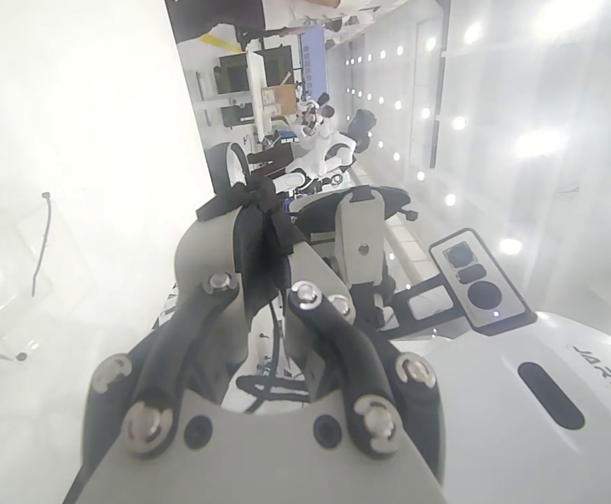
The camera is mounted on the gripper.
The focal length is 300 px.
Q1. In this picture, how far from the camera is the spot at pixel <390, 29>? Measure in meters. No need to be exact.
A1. About 5.60 m.

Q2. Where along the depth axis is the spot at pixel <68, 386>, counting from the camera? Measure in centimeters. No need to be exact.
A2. It's 29 cm away.

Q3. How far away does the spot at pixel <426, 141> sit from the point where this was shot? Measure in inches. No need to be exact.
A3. The spot at pixel <426, 141> sits about 213 in away.

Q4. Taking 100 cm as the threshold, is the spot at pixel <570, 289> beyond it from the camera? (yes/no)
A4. yes

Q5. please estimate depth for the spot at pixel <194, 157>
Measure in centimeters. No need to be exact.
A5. Maybe 67 cm.

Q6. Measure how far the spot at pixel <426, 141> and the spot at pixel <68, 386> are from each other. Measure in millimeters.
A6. I get 6026 mm.

